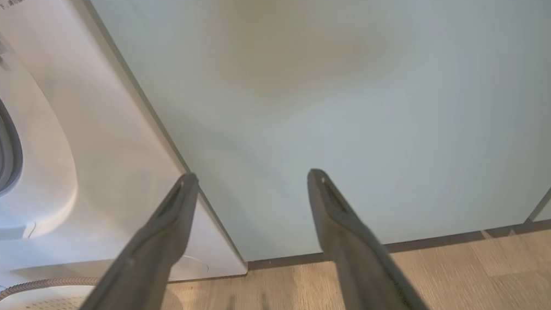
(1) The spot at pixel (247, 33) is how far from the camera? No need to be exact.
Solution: approx. 0.18 m
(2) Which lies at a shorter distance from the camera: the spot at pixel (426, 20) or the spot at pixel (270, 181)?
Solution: the spot at pixel (426, 20)
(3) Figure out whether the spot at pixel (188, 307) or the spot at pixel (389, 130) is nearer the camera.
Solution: the spot at pixel (389, 130)
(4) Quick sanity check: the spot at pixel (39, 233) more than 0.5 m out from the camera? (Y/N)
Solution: N
